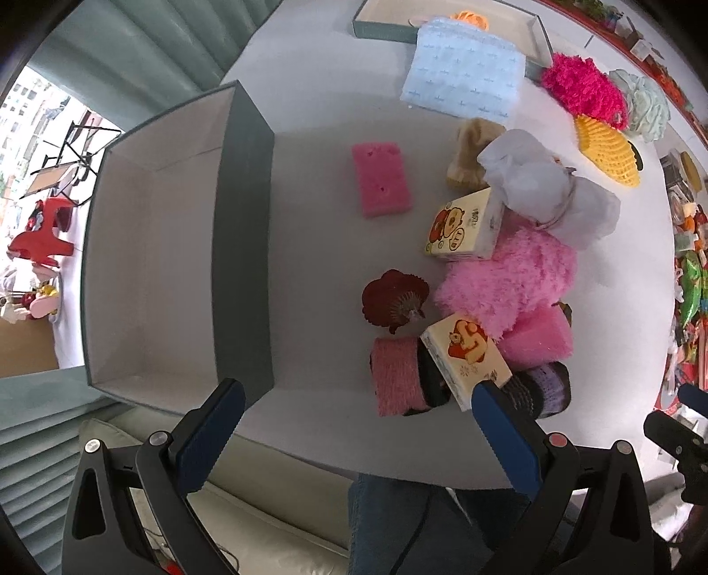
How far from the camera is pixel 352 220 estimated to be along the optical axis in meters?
0.221

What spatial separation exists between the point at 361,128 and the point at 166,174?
0.230 m

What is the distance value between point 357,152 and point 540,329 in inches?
8.10

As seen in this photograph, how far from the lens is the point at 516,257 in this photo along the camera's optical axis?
15.5cm

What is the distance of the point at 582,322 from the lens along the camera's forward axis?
0.200m

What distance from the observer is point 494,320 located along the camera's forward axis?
0.537ft

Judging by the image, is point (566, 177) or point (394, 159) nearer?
point (566, 177)

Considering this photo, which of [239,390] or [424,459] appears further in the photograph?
[424,459]

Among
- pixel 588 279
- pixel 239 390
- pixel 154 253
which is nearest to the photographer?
pixel 239 390

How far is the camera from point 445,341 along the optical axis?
0.160m

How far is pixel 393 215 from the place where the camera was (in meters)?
0.218

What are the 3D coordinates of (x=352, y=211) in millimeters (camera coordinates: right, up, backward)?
(-3, 76, -221)

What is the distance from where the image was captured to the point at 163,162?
22.8cm

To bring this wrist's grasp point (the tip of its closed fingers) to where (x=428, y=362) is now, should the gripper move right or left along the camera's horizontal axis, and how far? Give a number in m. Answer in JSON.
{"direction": "right", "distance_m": 0.047}

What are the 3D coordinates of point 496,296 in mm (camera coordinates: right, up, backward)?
(92, 4, -162)

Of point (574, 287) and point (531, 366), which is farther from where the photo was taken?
point (574, 287)

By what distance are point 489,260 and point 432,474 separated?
19.3 centimetres

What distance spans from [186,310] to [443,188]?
267 mm

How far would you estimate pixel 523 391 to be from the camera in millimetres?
151

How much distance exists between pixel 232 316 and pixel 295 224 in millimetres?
100

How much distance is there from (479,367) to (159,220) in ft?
1.095

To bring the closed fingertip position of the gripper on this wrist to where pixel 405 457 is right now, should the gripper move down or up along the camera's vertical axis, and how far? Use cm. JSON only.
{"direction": "down", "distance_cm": 10.3}

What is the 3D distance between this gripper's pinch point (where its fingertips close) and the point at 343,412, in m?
0.106

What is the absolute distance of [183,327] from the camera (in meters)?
0.232

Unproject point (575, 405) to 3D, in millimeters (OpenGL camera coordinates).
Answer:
(224, -106, -198)

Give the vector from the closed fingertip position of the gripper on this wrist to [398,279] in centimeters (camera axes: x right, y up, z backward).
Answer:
(3.0, 5.1, -6.3)

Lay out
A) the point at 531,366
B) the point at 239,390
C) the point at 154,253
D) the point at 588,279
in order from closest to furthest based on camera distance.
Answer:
1. the point at 239,390
2. the point at 531,366
3. the point at 588,279
4. the point at 154,253
